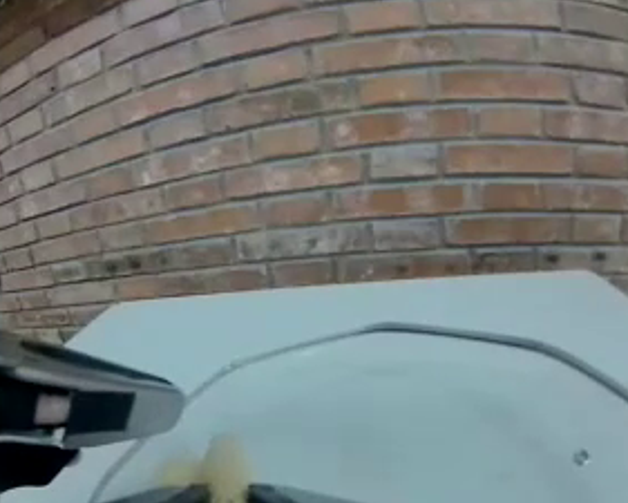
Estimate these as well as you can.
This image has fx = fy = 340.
**How far off is the spot at [338, 300] from whoever took this picture (millimeters)?**
Maybe 473 mm.

**How far off is the spot at [329, 117] from whoever took this picture (millimeters)?**
Maybe 548 mm.

**How far off is the spot at [349, 215] from whoever took this picture (millimeters)?**
Maybe 591 mm.

